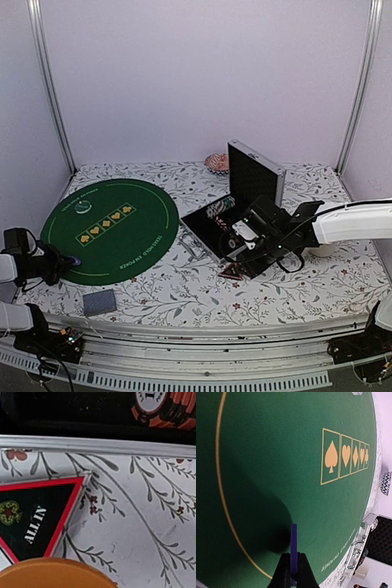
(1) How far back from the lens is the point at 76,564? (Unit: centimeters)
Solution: ~8.2 cm
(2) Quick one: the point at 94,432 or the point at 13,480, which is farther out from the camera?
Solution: the point at 13,480
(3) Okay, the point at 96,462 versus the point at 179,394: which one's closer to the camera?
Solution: the point at 179,394
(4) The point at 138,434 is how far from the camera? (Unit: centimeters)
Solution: ~12.6 cm
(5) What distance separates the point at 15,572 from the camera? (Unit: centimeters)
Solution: ~7.9 cm
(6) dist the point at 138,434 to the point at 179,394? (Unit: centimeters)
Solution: ~2.5 cm
